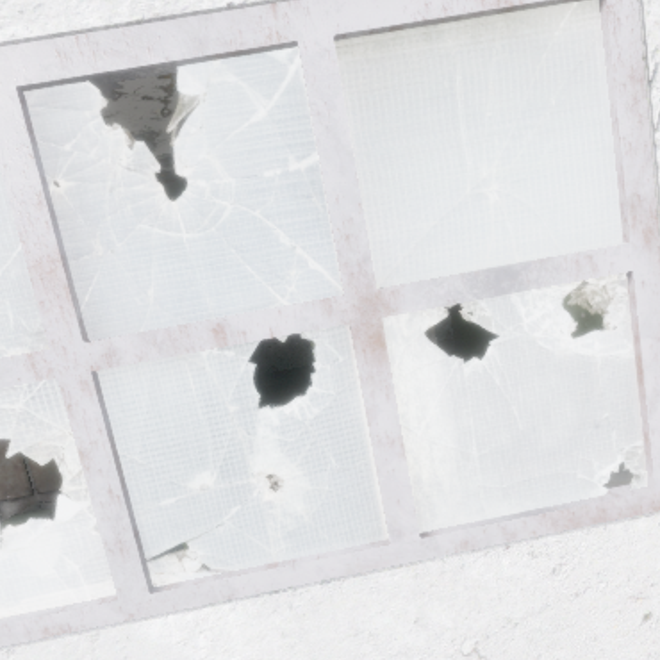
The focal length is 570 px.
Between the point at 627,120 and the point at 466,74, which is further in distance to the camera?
the point at 466,74

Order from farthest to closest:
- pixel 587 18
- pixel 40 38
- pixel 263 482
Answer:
1. pixel 263 482
2. pixel 587 18
3. pixel 40 38

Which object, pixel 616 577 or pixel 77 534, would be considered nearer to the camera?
pixel 616 577

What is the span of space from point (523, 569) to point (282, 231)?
1862 centimetres

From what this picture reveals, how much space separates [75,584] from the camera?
9.10m

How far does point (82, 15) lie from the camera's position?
2399 mm

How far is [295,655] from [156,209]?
1621 centimetres

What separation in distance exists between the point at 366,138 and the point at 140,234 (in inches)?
414

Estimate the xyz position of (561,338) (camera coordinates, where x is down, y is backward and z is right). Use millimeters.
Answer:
(187, -10700, 4451)

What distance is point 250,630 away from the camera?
261 centimetres

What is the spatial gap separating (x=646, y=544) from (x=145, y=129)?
9.47 m

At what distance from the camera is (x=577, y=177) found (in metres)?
13.7

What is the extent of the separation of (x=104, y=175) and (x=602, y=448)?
11302 millimetres

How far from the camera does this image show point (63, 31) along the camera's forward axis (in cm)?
240

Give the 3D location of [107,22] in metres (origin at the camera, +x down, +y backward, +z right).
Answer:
(-1.19, -2.40, -0.86)

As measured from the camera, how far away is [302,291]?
2064 centimetres

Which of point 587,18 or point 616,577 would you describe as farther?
point 587,18

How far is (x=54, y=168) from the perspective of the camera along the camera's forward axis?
36.6ft

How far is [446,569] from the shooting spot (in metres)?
2.60

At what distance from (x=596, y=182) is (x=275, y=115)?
7508 millimetres

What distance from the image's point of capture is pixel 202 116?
9.61m

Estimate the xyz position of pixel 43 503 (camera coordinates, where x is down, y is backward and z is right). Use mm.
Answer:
(2813, -9208, -4535)

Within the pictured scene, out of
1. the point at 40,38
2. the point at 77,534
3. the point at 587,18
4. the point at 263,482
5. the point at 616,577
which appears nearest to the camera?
the point at 40,38
